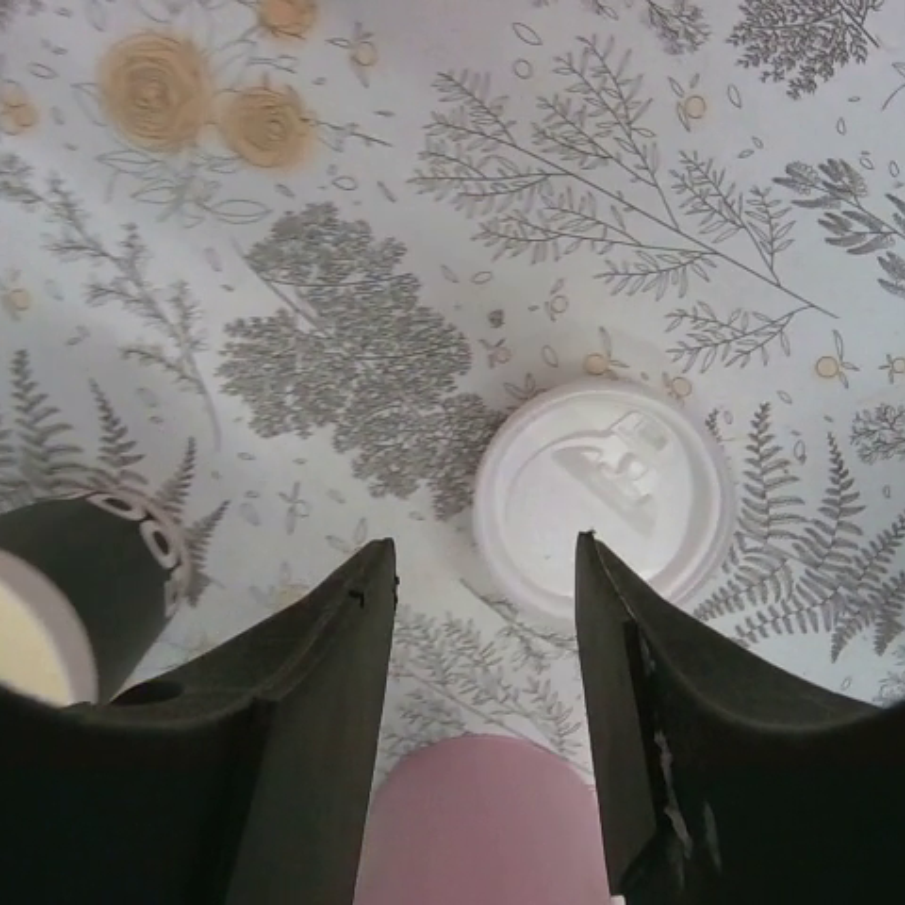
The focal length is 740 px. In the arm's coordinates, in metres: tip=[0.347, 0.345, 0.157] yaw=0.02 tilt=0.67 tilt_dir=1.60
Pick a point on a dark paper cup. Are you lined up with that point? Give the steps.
Dark paper cup: at (44, 598)
Spot straight below the gripper: (493, 445)
Error right in the image ≈ -0.119 m
Error up in the image ≈ -0.027 m
Image right, in the arm's axes = (cos(yaw), sin(yaw)) = (cos(0.02), sin(0.02)) = (1.000, 0.020)
Image up, in the arm's axes = (-sin(yaw), cos(yaw)) = (-0.020, 1.000)
Move = error right × image right + error up × image up = -0.119 × (1.000, 0.020) + (-0.027) × (-0.020, 1.000) = (-0.118, -0.029) m
New position = tip + move = (0.347, 0.345) + (-0.118, -0.029) = (0.229, 0.316) m
Distance to move = √((-0.118)² + (-0.029)²) = 0.122 m
Lined up (within 0.02 m)? 0.122 ≥ 0.02, so no
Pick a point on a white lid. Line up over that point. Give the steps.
White lid: at (596, 457)
Spot straight below the gripper: (493, 445)
Error right in the image ≈ 0.038 m
Error up in the image ≈ -0.005 m
Image right, in the arm's axes = (cos(yaw), sin(yaw)) = (cos(0.02), sin(0.02)) = (1.000, 0.020)
Image up, in the arm's axes = (-sin(yaw), cos(yaw)) = (-0.020, 1.000)
Move = error right × image right + error up × image up = 0.038 × (1.000, 0.020) + (-0.005) × (-0.020, 1.000) = (0.038, -0.004) m
New position = tip + move = (0.347, 0.345) + (0.038, -0.004) = (0.385, 0.341) m
Distance to move = √(0.038² + (-0.004)²) = 0.038 m
Already lined up (within 0.02 m)? 0.038 ≥ 0.02, so no
